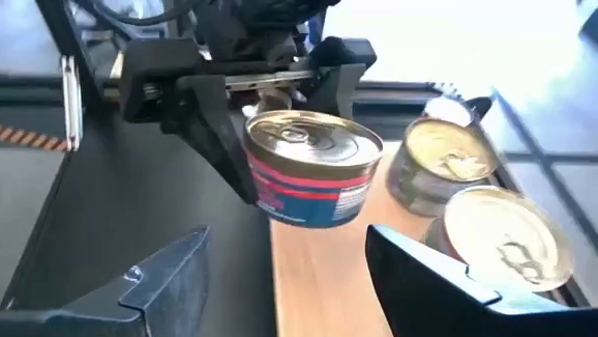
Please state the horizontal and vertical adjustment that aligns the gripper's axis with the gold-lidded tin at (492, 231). 6.4 in right; 2.7 in down.
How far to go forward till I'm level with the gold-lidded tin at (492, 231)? 5.2 in.
